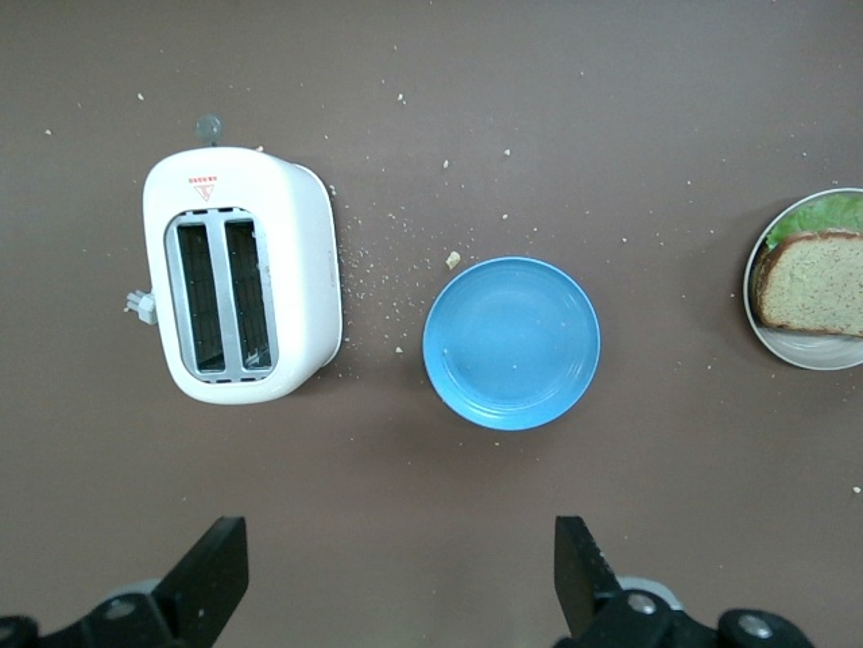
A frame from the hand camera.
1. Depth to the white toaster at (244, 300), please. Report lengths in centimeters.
46.0 centimetres from the camera.
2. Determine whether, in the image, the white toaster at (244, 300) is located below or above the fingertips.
The white toaster at (244, 300) appears above the fingertips in the image.
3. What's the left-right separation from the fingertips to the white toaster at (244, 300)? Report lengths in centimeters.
Around 15.9 centimetres to the left.
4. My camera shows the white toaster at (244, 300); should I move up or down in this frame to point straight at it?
Go up to aim at the white toaster at (244, 300).
